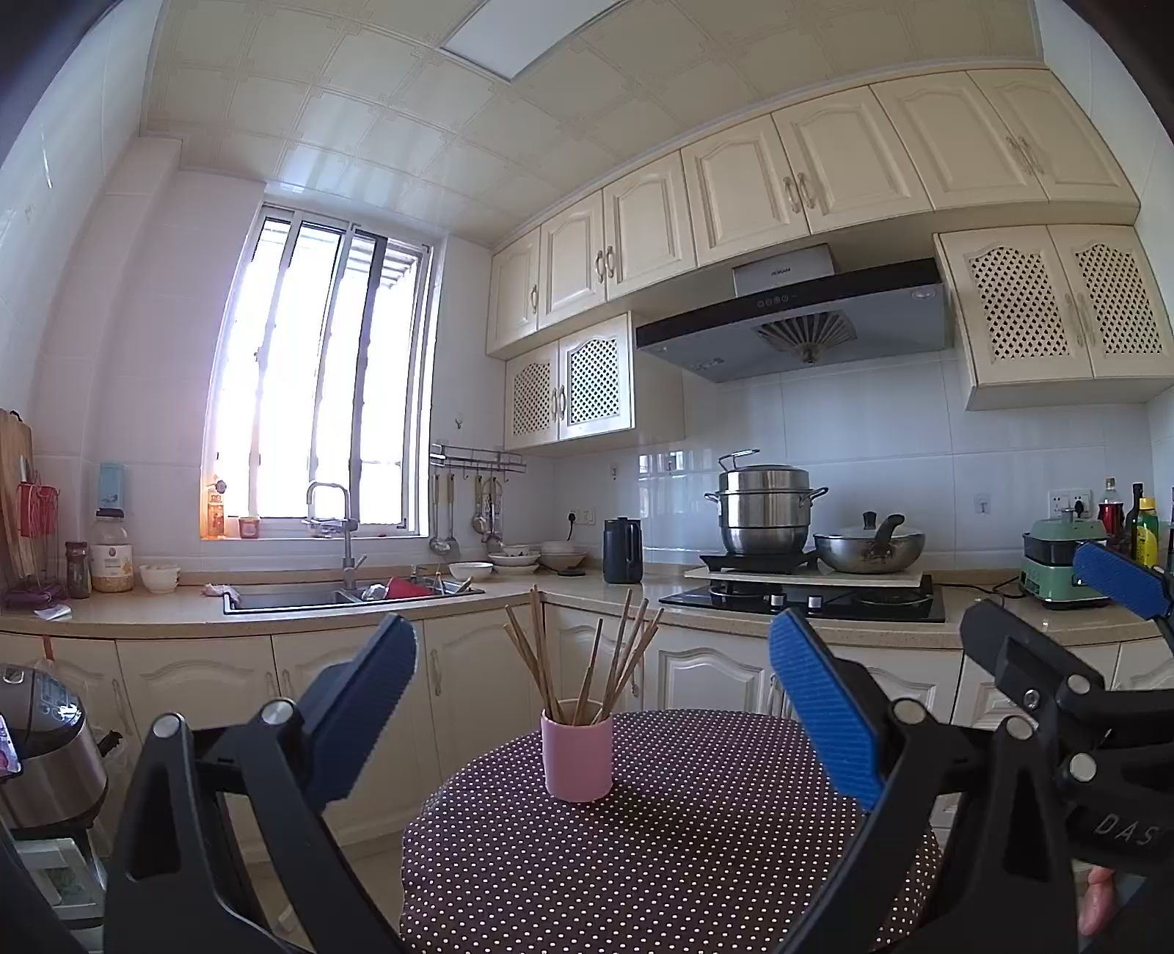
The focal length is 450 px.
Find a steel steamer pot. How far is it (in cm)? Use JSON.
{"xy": [764, 511], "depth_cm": 115.7}
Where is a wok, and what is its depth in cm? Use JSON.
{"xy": [870, 547], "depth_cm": 89.2}
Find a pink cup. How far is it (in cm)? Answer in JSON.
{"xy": [577, 758], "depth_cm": 43.6}
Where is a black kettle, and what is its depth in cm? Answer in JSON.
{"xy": [622, 540], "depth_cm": 154.6}
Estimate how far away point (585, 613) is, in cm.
130.1
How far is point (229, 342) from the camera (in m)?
1.20
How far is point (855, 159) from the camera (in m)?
0.84
